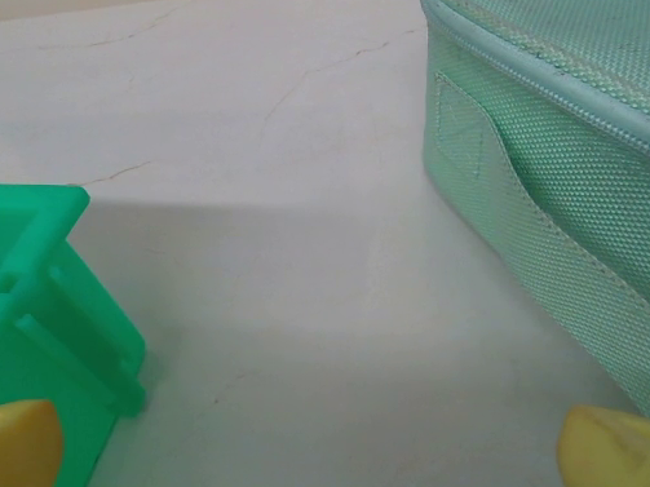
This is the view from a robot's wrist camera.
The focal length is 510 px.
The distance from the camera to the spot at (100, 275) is 0.23 meters.
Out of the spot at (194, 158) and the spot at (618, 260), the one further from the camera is the spot at (194, 158).
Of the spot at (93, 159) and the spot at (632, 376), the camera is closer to the spot at (632, 376).
